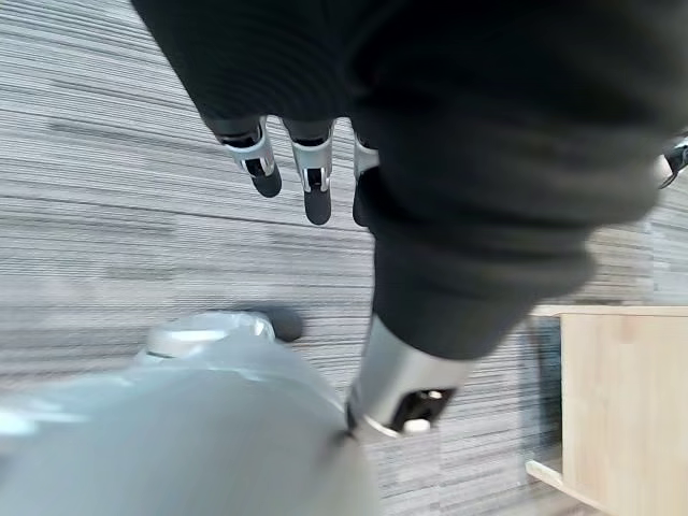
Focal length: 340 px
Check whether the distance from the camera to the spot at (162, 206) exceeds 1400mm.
nope

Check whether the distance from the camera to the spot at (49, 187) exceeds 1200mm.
nope

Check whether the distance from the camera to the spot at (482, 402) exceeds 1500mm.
nope

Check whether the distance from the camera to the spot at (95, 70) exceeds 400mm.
yep

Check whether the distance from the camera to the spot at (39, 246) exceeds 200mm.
yep

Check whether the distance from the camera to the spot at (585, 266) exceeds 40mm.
yep

